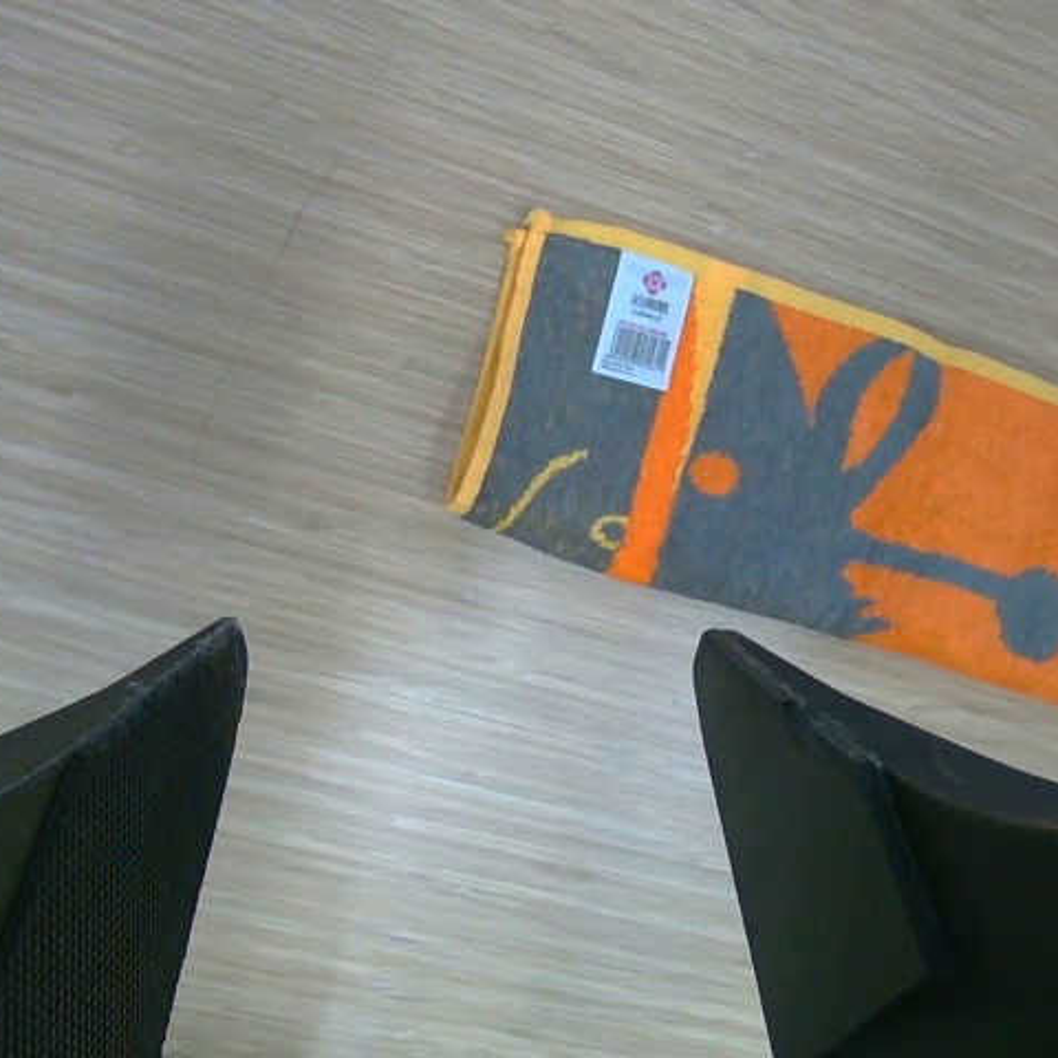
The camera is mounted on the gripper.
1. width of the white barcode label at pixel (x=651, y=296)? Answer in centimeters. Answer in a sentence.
The physical width of the white barcode label at pixel (x=651, y=296) comes out to 3.0 cm.
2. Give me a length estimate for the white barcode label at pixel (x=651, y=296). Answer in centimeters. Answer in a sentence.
The span of the white barcode label at pixel (x=651, y=296) along its longest direction is 4.7 cm.
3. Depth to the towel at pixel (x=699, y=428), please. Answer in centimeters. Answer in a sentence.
The towel at pixel (x=699, y=428) is at a depth of 33.9 cm.
